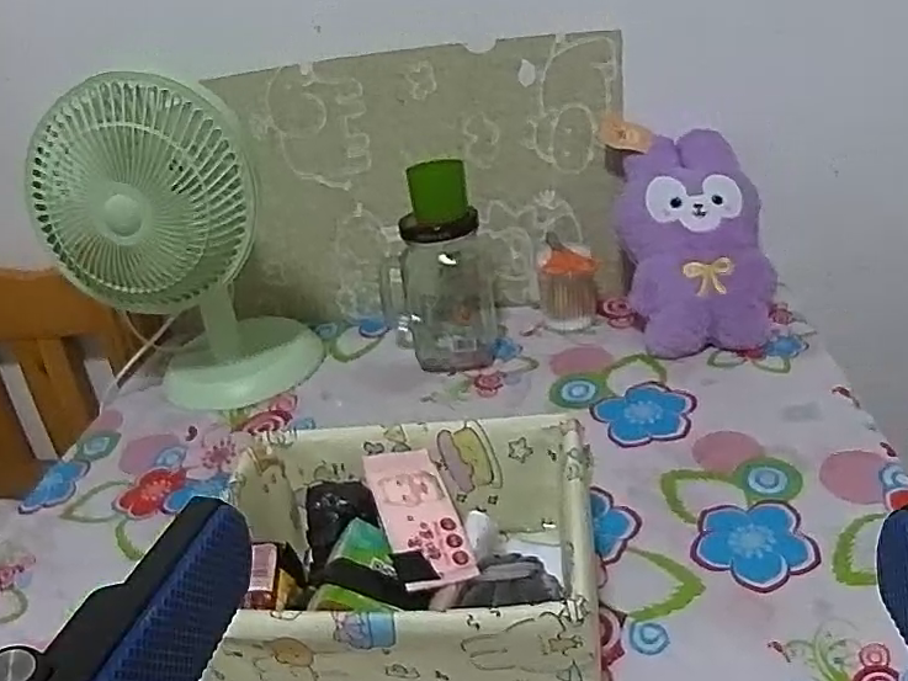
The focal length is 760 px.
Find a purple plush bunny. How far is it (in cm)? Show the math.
Pixel: (697, 245)
Opposite edges: (628, 258), (760, 233)
Span in the image = sqrt((760 - 628)**2 + (258 - 233)**2) = 134 px
Real span ~ 12.6 cm
Depth = focal length * real span / span in the image = 760 * 12.6 / 134 = 71.5 cm
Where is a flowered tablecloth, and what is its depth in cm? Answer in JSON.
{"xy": [691, 677], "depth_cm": 35.7}
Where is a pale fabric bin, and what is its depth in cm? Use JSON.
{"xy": [421, 584], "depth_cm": 35.2}
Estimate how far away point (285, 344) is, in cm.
72.6
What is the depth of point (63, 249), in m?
0.56
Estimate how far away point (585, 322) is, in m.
0.76
